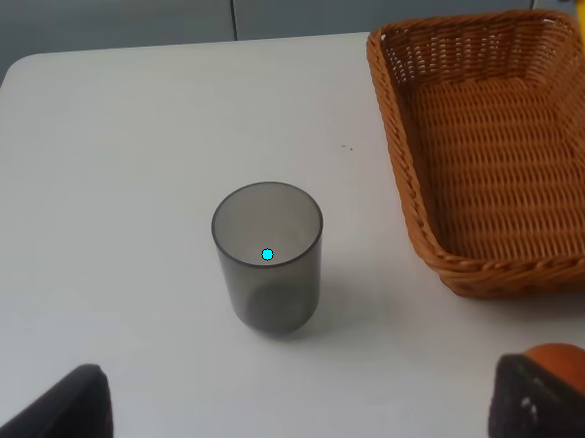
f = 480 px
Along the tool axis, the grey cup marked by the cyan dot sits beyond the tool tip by 9.0 inches.
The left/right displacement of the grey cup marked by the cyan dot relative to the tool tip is 0.3 inches to the left.
